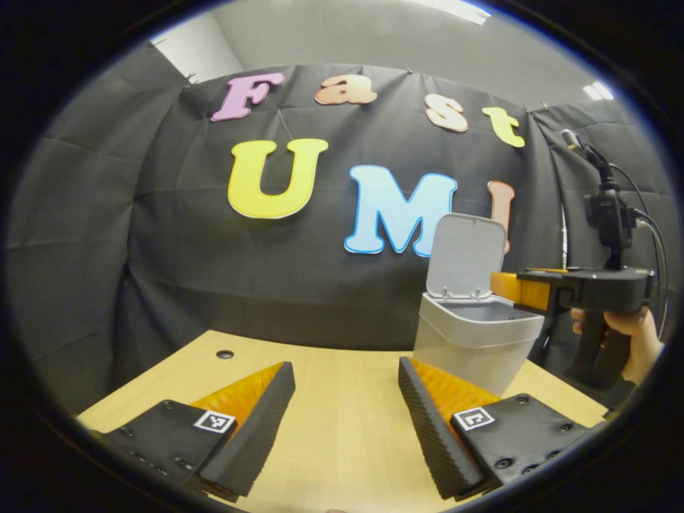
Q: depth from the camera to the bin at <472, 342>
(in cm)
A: approximately 29 centimeters
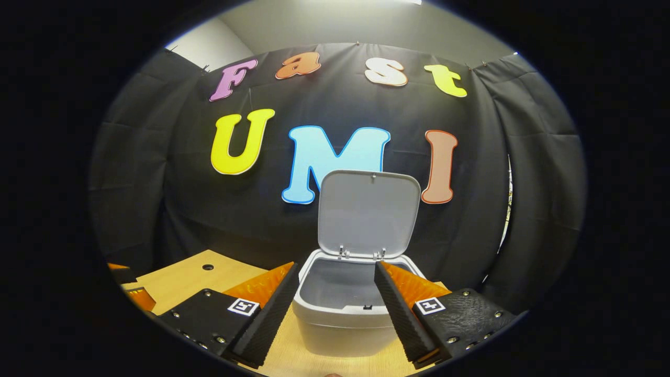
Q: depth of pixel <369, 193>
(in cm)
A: approximately 30 centimeters
